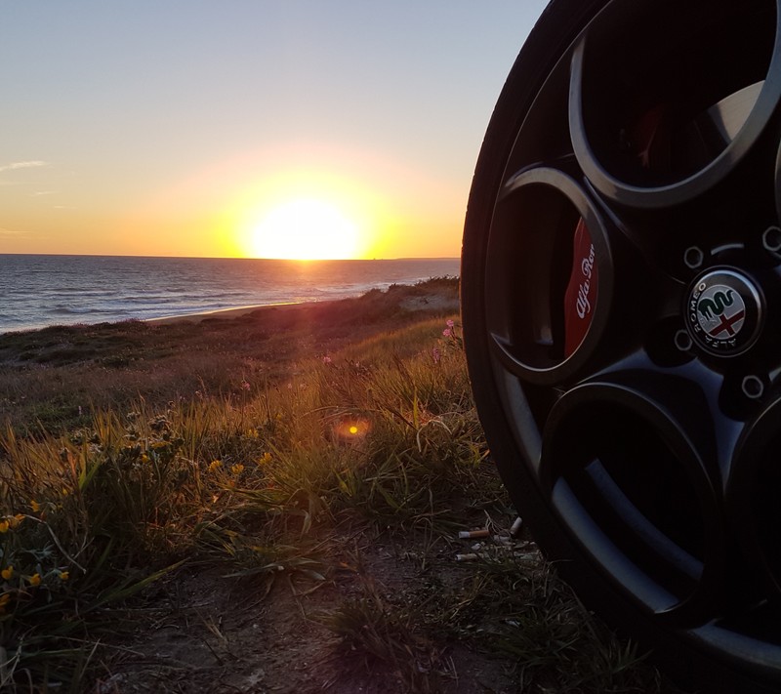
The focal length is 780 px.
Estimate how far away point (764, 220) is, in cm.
54.4
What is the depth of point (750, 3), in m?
0.55
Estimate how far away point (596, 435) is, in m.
0.68
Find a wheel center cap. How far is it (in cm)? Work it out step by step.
Position in the image: (724, 312)
Edge pixels: (721, 269), (727, 355)
Size in pixels = √((727 - 721)² + (355 - 269)²) = 86 px
Actual size ≈ 6.0 cm
Depth = focal length · actual size / size in pixels = 780 · 6.0 / 86 = 54.4 cm
